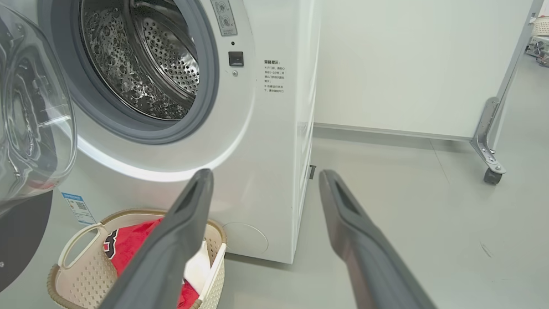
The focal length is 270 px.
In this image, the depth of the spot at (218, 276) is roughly 45 cm.
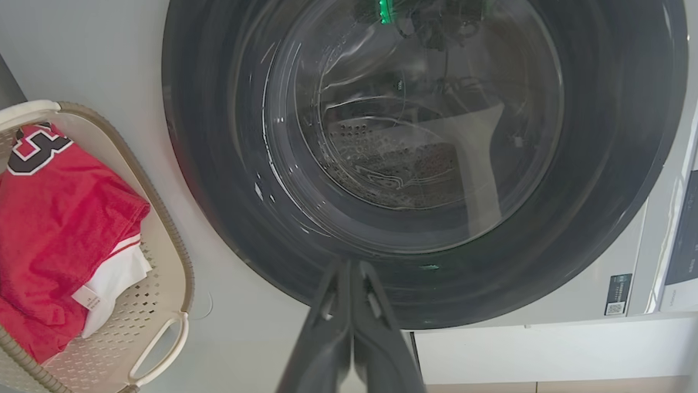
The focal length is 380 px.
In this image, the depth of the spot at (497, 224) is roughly 43 cm.
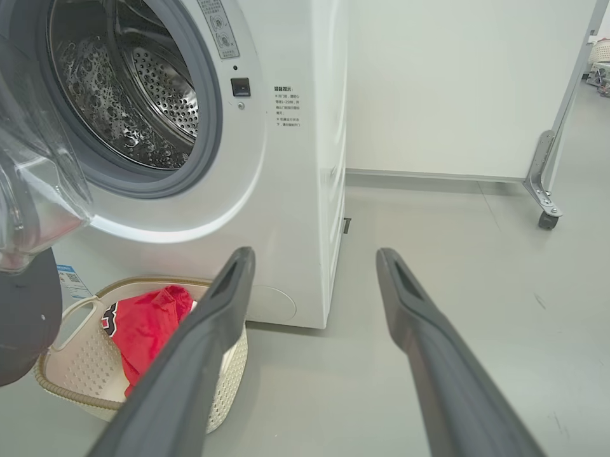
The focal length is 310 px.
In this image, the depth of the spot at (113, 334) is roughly 50 cm.
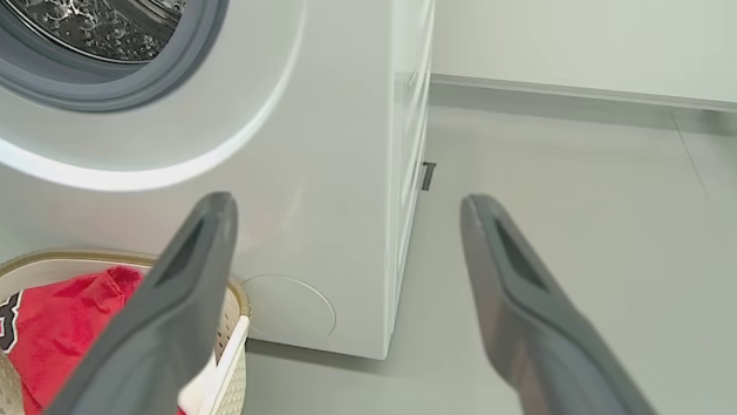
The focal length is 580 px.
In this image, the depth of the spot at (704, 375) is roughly 63 cm.
